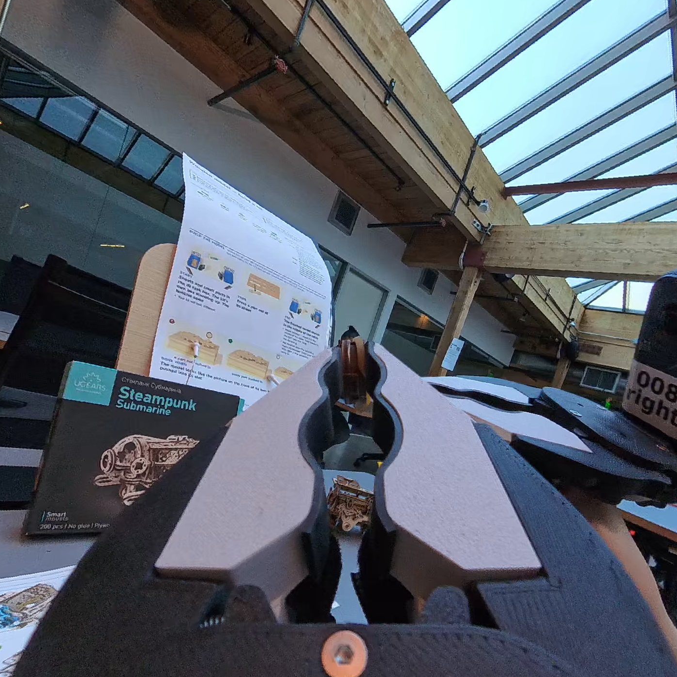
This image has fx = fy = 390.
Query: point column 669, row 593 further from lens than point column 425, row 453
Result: Yes.
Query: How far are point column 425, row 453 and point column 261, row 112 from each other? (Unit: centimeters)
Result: About 497 centimeters.
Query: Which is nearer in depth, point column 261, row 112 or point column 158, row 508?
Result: Point column 158, row 508.
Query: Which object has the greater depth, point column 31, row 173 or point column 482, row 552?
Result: Point column 31, row 173.
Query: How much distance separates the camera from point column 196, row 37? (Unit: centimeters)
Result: About 391 centimeters.
